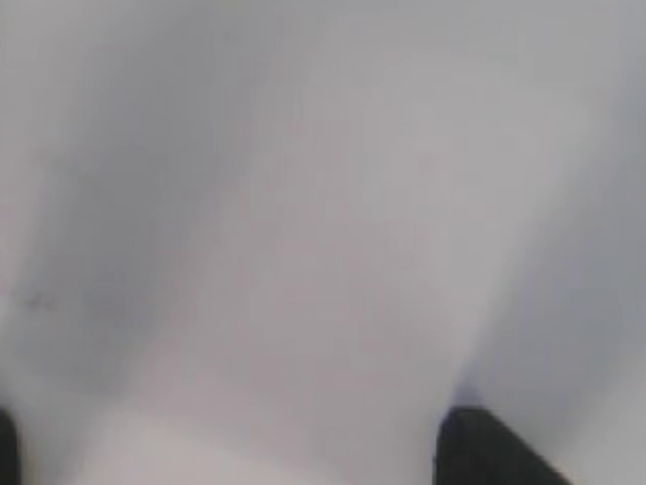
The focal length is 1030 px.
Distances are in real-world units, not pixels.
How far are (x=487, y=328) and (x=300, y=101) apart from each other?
0.111 feet

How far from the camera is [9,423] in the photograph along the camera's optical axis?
11.1cm

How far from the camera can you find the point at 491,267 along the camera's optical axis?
0.388 feet

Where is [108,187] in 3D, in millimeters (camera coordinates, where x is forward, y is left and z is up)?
(112, 24, 6)

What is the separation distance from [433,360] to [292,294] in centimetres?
1.8

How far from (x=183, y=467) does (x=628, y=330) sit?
2.11 inches

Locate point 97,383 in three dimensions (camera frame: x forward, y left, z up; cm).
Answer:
(11.9, 2.6, -1.6)

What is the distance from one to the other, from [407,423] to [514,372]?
1.4 cm

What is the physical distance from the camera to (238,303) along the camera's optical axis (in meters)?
0.12

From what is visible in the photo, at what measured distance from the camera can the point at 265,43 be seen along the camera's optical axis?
108 millimetres

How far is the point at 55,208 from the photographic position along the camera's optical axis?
11.2cm

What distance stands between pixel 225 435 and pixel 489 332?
3.3cm

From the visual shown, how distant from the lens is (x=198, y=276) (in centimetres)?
11.6

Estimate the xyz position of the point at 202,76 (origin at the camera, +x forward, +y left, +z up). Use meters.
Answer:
(0.109, 0.013, 0.018)

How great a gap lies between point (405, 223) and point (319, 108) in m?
0.02

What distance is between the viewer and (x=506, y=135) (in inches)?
4.46

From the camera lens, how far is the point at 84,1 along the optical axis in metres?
0.10

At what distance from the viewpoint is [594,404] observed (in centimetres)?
12.5
